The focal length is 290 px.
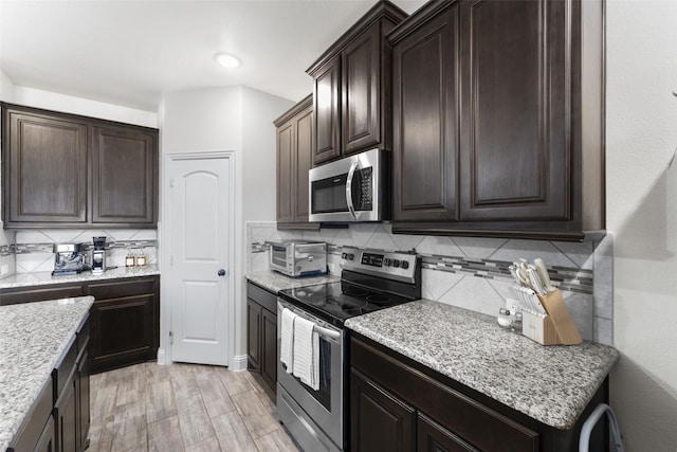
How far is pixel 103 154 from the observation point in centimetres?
285

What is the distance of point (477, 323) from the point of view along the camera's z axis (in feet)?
4.39

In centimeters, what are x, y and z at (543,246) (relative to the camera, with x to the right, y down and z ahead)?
(91, 9, 128)

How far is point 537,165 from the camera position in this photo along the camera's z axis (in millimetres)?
990

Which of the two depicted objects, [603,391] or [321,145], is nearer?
[603,391]

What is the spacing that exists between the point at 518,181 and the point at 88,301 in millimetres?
2337

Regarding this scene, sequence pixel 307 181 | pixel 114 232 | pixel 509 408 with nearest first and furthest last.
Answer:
pixel 509 408 < pixel 307 181 < pixel 114 232

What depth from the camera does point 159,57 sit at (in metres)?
2.30

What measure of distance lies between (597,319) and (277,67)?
106 inches

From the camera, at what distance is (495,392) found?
0.82 m

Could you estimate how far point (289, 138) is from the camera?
8.85 ft

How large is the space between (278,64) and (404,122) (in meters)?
1.50

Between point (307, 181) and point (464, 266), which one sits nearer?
point (464, 266)

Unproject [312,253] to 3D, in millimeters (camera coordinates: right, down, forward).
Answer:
(-230, 244, 2535)

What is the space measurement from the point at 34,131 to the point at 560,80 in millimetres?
3862

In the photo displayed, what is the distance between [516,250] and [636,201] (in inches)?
17.6

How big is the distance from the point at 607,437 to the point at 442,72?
1634 millimetres

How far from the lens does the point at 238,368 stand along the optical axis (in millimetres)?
2725

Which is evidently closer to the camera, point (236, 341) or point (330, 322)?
point (330, 322)

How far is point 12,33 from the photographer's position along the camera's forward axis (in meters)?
1.99

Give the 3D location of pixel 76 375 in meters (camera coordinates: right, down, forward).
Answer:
(-1.26, 0.72, 1.37)

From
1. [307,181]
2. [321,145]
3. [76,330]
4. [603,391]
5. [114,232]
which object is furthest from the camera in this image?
[114,232]

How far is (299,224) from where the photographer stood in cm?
259
